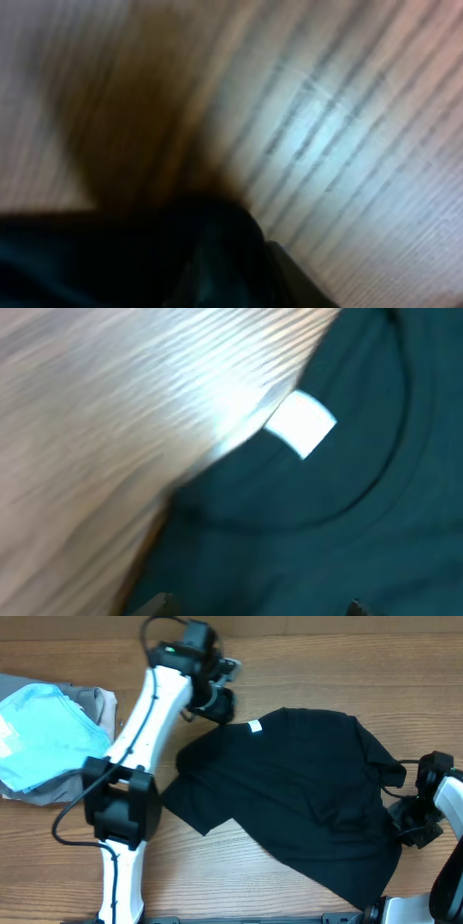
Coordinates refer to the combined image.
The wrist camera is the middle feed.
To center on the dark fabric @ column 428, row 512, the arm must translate right.
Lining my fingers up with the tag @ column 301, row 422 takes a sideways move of 24 mm to the right.
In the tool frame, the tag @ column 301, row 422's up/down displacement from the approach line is 18 mm up.
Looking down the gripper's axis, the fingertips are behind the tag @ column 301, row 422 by 139 mm.
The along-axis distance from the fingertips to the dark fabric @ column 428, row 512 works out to 139 mm.
